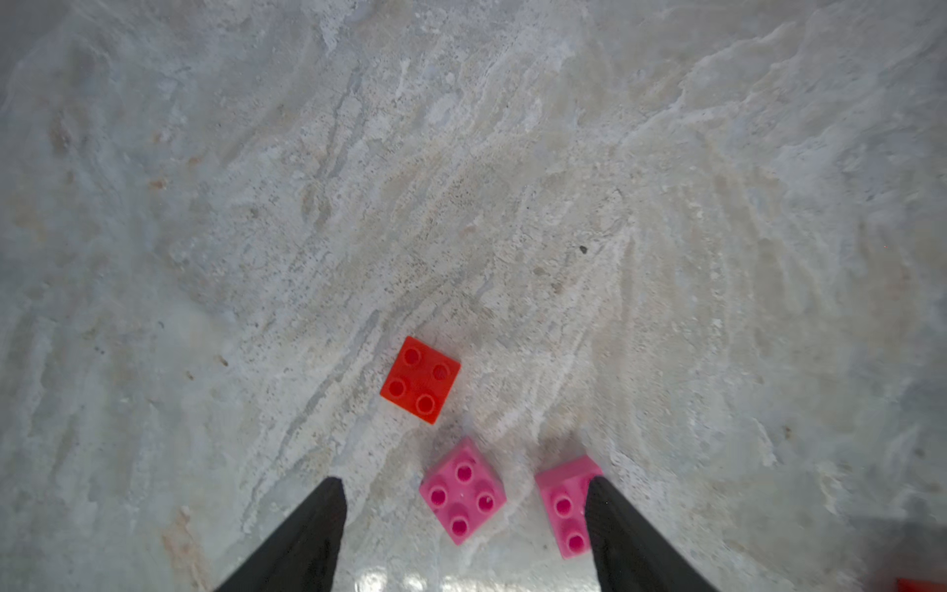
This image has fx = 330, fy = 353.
How far across, left or right, is the red two-by-two brick seen at 419,380 from the jaws?
a: right: 2.4cm
b: left: 2.4cm
=> b
